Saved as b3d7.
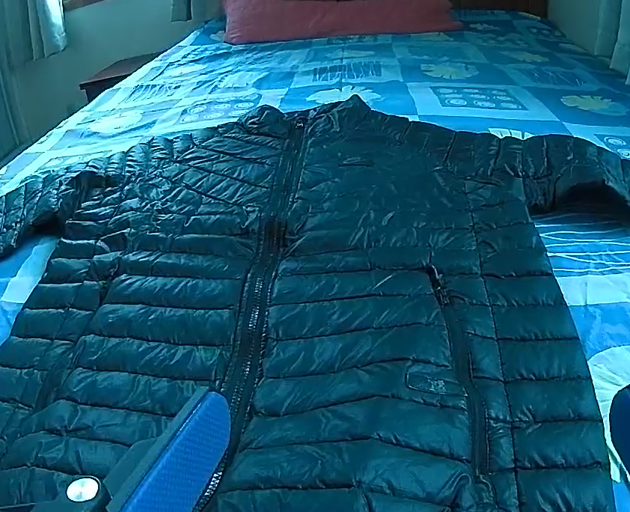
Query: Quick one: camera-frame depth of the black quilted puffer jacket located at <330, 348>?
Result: It's about 32.5 centimeters away.
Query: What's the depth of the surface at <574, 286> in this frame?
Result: That's 36.8 centimeters.
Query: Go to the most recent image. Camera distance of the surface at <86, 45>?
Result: 193.9 centimeters.
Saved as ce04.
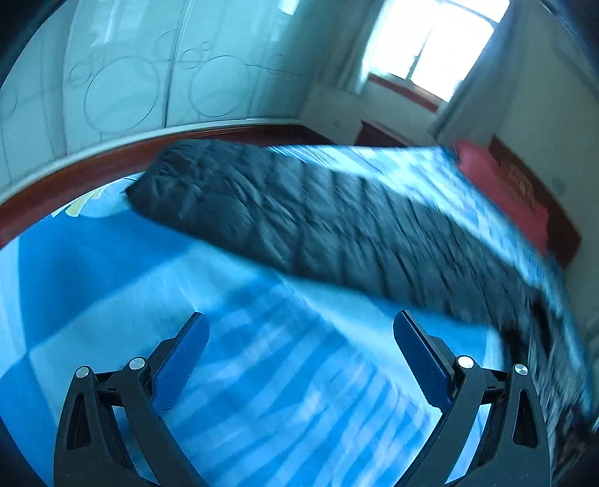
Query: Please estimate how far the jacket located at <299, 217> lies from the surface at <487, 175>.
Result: ~140.2 centimeters
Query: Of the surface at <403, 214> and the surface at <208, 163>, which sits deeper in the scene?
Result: The surface at <403, 214>, by depth.
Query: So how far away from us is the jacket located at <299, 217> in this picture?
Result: I'd say 17.5 centimeters.
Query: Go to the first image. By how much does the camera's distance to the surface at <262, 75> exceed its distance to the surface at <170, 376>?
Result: Close to 70.4 centimeters.
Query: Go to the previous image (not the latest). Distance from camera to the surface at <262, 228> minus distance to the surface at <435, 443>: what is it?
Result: Roughly 21.3 centimeters farther from the camera.
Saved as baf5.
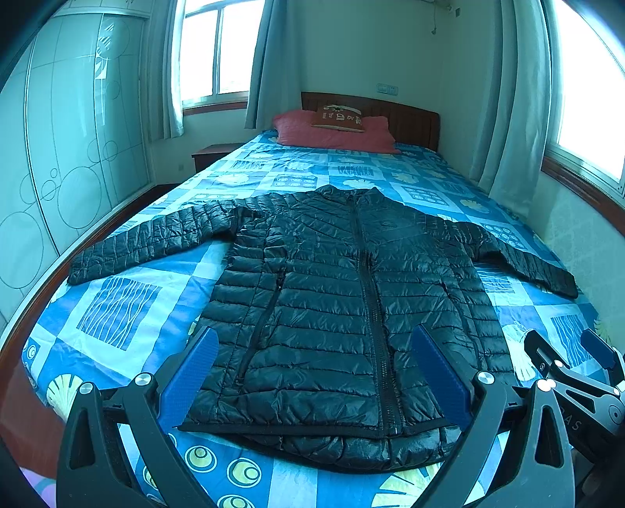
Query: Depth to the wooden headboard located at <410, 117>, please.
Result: It's about 158.7 centimeters away.
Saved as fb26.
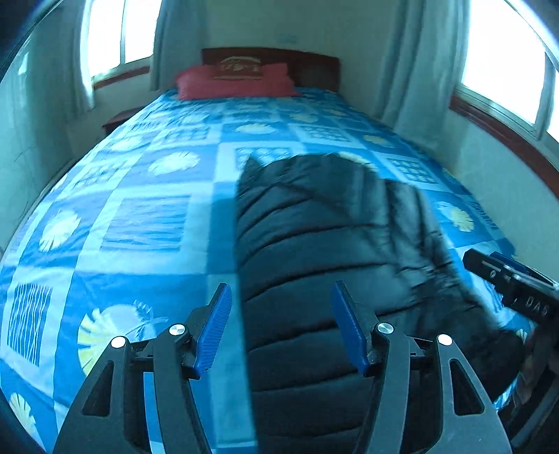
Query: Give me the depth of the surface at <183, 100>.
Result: Roughly 100.4 centimeters from the viewpoint.
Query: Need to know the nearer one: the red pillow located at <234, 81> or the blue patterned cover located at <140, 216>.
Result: The nearer one is the blue patterned cover.
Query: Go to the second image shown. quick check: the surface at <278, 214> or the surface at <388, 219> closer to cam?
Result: The surface at <278, 214> is nearer the lens.
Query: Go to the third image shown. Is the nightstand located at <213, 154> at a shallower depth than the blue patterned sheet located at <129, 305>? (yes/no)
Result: no
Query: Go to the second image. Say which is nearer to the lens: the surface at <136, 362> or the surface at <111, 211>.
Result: The closer one is the surface at <136, 362>.
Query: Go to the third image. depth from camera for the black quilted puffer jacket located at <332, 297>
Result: 36.2 centimeters.
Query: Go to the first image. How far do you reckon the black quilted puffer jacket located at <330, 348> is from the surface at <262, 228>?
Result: 17.6 centimeters
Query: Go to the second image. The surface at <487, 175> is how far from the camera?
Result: I'd say 95.8 centimeters.
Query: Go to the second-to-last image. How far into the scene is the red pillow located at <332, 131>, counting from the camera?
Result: About 141.6 centimeters.
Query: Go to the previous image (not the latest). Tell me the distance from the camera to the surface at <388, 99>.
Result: Close to 156.8 centimeters.
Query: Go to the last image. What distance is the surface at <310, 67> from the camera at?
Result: Depth: 133.4 centimeters.
